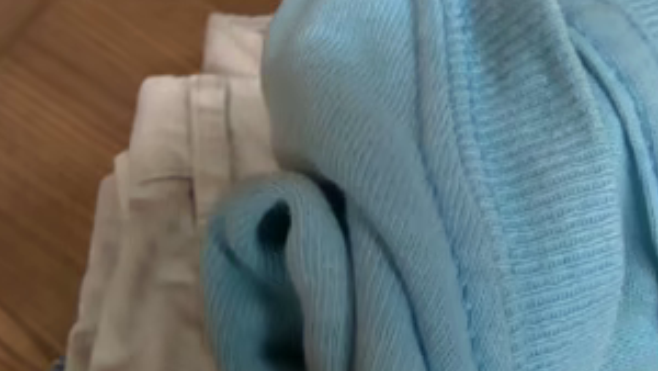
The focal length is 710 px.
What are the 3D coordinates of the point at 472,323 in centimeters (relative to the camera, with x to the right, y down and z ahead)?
(1.5, 1.5, 7.4)

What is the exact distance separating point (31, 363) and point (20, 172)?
92 millimetres

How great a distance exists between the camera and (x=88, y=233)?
13.83 inches

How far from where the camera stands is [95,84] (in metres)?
0.376

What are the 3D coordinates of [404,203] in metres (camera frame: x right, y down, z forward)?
(0.008, 0.002, 0.077)

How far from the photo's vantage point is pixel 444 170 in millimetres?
78

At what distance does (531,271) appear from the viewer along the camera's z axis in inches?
3.01

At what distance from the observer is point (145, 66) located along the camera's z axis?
1.240 feet

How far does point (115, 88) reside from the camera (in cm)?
37.5

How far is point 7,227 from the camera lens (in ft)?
1.162

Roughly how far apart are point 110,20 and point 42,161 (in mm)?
80

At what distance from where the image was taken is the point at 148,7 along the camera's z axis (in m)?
0.388

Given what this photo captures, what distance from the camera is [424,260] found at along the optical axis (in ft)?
0.246

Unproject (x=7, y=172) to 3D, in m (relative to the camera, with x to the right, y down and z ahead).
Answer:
(-0.152, -0.005, 0.363)
